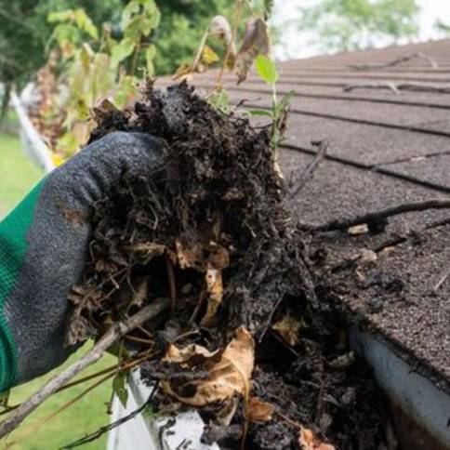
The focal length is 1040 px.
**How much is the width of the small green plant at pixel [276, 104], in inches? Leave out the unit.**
1.4

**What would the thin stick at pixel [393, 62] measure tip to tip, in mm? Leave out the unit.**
176

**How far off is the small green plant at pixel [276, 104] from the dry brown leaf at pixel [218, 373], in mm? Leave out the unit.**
257

